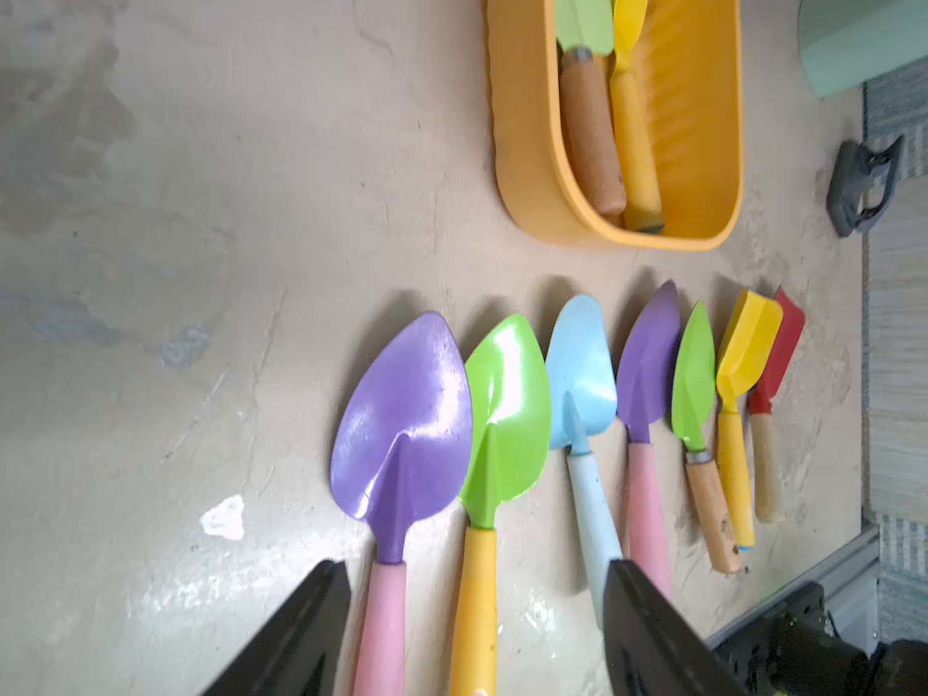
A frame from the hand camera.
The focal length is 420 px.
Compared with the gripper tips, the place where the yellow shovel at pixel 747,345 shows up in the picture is higher.
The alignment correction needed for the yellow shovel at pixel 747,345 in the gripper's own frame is 0.231 metres right and 0.072 metres down.
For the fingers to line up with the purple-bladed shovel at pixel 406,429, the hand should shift 0.035 metres left.
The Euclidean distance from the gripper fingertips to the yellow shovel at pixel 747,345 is 0.351 metres.
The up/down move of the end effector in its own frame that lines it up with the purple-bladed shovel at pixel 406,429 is 0.037 metres down.
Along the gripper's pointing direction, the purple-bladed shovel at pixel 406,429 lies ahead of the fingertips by 0.100 metres.
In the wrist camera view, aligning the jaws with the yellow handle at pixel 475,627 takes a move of 0.001 metres left and 0.134 metres down.
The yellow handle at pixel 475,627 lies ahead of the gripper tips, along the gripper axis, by 0.069 metres.
